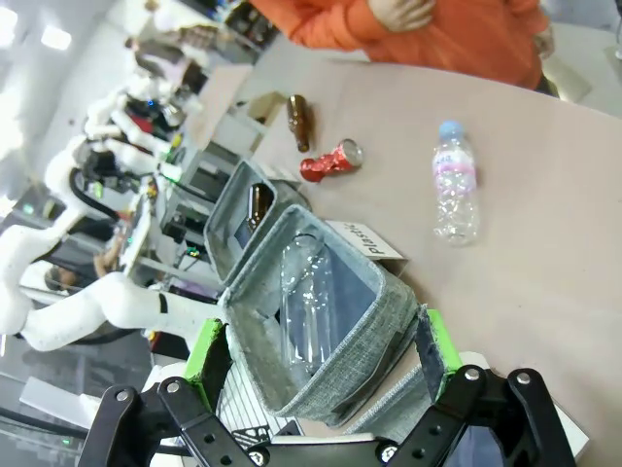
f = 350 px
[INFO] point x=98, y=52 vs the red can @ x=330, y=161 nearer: red can @ x=330, y=161
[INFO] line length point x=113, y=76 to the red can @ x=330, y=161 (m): 4.70
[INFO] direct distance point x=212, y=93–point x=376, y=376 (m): 2.68
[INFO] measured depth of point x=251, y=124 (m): 2.51
